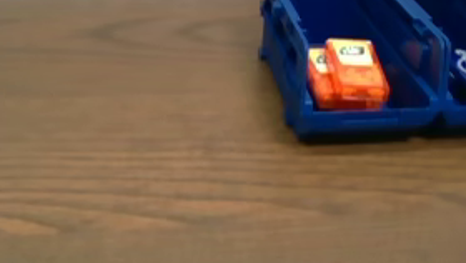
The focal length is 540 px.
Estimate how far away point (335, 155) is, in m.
0.382
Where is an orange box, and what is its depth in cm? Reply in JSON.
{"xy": [358, 77], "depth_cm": 38.6}
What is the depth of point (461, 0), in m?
0.484
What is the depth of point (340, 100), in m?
0.384
